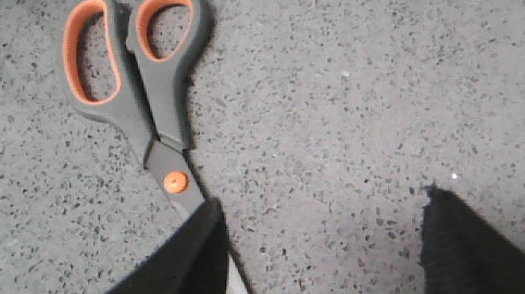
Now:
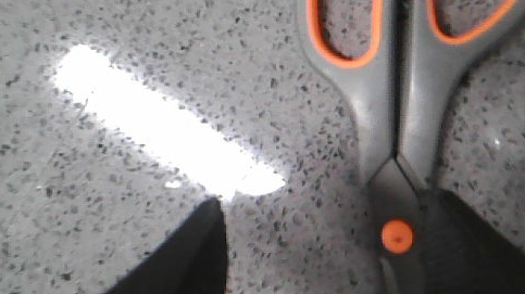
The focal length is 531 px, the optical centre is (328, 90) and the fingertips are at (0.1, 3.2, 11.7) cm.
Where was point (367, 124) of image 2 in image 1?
[129, 126]
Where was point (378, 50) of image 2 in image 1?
[122, 83]
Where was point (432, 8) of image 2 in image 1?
[147, 49]
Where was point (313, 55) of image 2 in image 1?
[81, 107]
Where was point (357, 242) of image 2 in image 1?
[157, 209]
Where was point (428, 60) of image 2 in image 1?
[154, 75]
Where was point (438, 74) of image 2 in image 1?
[163, 79]
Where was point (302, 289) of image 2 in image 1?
[129, 261]
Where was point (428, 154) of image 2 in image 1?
[178, 126]
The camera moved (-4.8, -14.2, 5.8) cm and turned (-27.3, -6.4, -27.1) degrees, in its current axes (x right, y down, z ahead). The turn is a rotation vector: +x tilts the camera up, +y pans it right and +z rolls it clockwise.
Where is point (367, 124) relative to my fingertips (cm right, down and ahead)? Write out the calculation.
In image 1: (129, 126)
Lens distortion: small
With the camera's turn undone = (129, 126) rotated by (27.3, 6.4, 27.1) degrees = (242, -221)
Shift in y = -221 - 124 = -345 px
Pixels from centre = -221 - 90 = -311 px
Depth = (focal length * move down - pixels from centre * move ahead) / shift = (531 * (-14.2) - (-311) * 5.8) / (-345) = (-7540.2 - (-1803.8)) / (-345) = -5736.4 / (-345) = 16.6 cm
Right of the camera = (x - centre x) * depth / focal length = (367 - 328) * 16.6 / 531 = 1.2 cm
Down from the camera = (y - centre y) * depth / focal length = (124 - 90) * 16.6 / 531 = 1.1 cm
From the fingertips = (right, down, depth) - fingertips = (1.2, 1.1, 16.6) - (0.1, 3.2, 11.7) = (1.1, -2.1, 4.9) cm
Between the fingers? no
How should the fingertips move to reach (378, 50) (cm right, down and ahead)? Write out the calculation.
In image 1: (122, 83)
Lens distortion: small
With the camera's turn undone = (122, 83) rotated by (27.3, 6.4, 27.1) degrees = (251, -276)
Shift in y = -276 - 50 = -326 px
Pixels from centre = -276 - 90 = -366 px
Depth = (focal length * move down - pixels from centre * move ahead) / shift = (531 * (-14.2) - (-366) * 5.8) / (-326) = (-7540.2 - (-2122.8)) / (-326) = -5417.4 / (-326) = 16.6 cm
Right of the camera = (x - centre x) * depth / focal length = (378 - 328) * 16.6 / 531 = 1.6 cm
Down from the camera = (y - centre y) * depth / focal length = (50 - 90) * 16.6 / 531 = -1.3 cm
From the fingertips = (right, down, depth) - fingertips = (1.6, -1.3, 16.6) - (0.1, 3.2, 11.7) = (1.5, -4.5, 4.9) cm
Between the fingers? no
